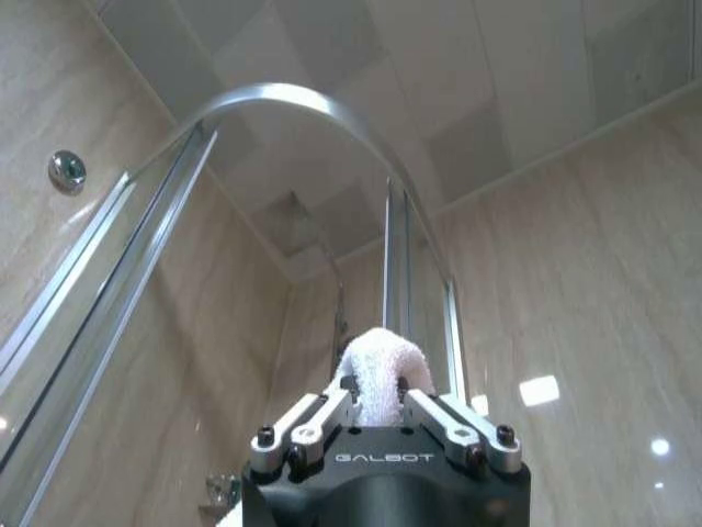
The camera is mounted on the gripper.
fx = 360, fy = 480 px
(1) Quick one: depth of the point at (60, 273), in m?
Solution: About 0.876 m.
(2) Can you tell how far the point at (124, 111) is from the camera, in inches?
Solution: Roughly 46.7 in.
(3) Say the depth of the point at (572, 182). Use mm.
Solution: It's roughly 1180 mm from the lens.
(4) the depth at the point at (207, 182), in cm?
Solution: About 142.1 cm.
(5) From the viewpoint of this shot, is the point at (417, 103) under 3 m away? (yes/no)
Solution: Yes.
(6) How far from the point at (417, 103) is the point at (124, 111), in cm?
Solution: Best guess: 99.6 cm.
